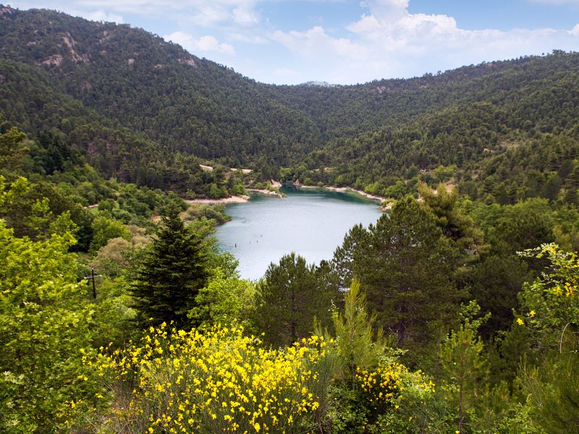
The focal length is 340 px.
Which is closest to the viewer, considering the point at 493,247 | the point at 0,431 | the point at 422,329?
the point at 0,431

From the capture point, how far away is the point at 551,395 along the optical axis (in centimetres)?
421

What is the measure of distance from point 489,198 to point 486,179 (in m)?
8.94

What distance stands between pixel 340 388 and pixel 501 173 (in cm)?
7981

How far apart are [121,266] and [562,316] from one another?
1339 inches

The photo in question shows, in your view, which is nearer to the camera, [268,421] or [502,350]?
[268,421]

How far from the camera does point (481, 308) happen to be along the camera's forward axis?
63.8ft

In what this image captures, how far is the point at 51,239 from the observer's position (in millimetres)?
9438

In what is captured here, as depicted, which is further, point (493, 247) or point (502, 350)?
point (493, 247)

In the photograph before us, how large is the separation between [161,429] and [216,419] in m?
1.46

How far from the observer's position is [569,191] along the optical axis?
158 feet

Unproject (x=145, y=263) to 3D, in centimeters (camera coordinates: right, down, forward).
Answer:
(-605, 196, 1445)

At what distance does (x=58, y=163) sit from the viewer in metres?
65.9

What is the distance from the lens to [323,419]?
6.62 meters

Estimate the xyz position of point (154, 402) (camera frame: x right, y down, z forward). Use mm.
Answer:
(-2533, 3484, 6469)

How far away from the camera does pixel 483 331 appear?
18.8 m

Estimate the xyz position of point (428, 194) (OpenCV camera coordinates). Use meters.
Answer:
(9.49, -1.56, 23.61)

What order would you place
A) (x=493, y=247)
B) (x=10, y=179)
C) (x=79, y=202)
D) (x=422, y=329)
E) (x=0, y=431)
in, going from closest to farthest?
(x=0, y=431) → (x=422, y=329) → (x=493, y=247) → (x=10, y=179) → (x=79, y=202)

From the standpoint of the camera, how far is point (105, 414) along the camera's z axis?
24.5ft

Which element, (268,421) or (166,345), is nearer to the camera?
(268,421)

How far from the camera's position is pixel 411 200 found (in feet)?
64.3

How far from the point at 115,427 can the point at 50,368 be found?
183 cm

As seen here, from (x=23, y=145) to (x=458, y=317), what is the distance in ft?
258
